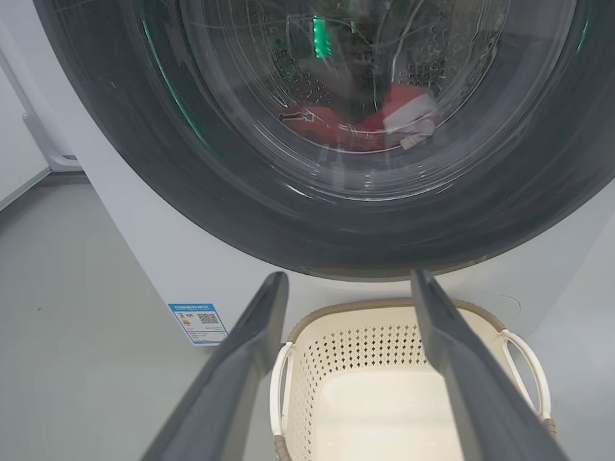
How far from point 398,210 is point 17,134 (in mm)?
1022

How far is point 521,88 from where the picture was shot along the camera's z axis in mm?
247

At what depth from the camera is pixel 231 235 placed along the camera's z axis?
12.74 inches

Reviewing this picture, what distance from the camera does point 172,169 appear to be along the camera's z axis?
290 mm

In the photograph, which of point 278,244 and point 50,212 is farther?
point 50,212

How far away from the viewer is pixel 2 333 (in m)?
0.62

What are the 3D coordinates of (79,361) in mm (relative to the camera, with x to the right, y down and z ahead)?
(-377, 218, 553)

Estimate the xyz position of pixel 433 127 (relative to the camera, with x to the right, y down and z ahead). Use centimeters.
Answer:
(14.3, -11.7, 34.1)

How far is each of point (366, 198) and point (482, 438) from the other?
0.29m

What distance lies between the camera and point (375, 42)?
30.3cm

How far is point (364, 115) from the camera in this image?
1.151 feet

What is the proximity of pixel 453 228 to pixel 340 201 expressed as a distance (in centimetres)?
11.5

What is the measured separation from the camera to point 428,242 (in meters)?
0.30

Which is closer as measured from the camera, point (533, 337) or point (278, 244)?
point (278, 244)

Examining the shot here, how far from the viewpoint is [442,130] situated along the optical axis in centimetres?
32.4

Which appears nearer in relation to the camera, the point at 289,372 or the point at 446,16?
the point at 446,16

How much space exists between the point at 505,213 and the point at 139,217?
0.37 m

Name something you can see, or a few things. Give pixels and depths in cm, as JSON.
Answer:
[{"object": "washing machine", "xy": [146, 256], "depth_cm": 38.9}, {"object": "clothes", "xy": [332, 129], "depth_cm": 36.0}, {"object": "blue label", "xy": [198, 322], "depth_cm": 47.0}, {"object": "door", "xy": [191, 173], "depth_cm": 29.3}]
